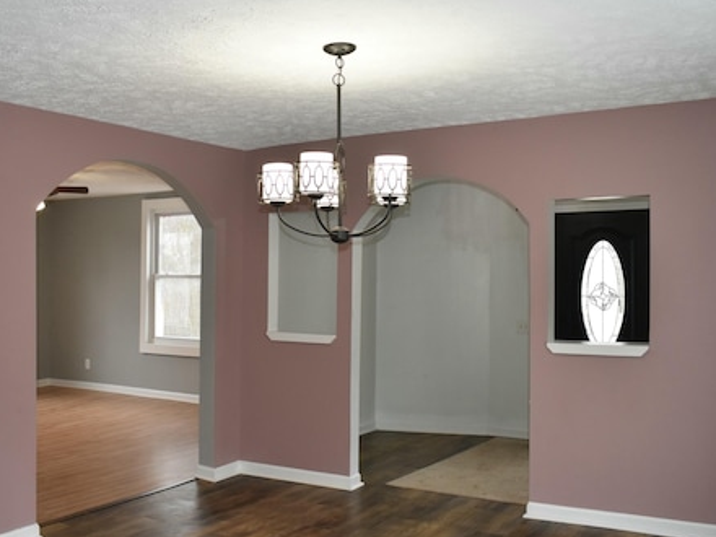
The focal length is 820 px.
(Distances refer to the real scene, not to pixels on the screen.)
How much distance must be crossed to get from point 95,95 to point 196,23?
1.36 metres

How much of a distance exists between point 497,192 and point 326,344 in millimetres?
1582

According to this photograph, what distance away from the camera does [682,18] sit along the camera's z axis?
10.3 feet

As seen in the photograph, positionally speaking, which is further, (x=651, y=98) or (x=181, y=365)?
(x=181, y=365)

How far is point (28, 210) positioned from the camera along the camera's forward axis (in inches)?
176

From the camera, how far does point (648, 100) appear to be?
15.2 ft

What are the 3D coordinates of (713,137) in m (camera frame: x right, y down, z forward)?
(1.94, -0.72, 4.62)

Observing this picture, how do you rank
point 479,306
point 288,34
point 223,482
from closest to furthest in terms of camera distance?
point 288,34 < point 223,482 < point 479,306

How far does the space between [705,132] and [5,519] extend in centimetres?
436

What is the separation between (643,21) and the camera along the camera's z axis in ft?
10.4

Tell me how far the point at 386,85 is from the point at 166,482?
10.7 ft

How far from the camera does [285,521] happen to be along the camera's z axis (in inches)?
192

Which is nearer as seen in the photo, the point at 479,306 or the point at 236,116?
the point at 236,116

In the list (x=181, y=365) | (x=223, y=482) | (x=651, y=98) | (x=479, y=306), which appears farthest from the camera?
(x=181, y=365)

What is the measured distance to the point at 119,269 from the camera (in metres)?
9.88

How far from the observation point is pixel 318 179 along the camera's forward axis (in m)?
3.45

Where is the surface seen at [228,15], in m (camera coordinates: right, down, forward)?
(-0.49, -0.95, 3.05)

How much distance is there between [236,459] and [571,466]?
243 centimetres

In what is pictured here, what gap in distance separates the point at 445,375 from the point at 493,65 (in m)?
4.34

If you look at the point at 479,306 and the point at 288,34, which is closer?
the point at 288,34

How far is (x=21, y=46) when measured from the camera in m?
3.37

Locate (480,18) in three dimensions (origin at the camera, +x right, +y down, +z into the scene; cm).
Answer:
(46, -94, 313)

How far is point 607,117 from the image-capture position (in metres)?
4.86
